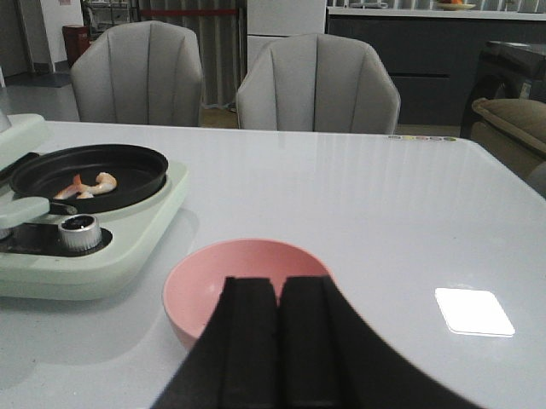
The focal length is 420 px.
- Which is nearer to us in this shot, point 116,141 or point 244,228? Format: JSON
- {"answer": "point 244,228"}
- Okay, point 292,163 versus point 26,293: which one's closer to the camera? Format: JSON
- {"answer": "point 26,293"}
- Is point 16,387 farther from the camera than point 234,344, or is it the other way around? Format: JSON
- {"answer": "point 16,387"}
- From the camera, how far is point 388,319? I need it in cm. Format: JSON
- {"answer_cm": 38.5}
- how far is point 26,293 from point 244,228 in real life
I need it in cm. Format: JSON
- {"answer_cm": 24.9}
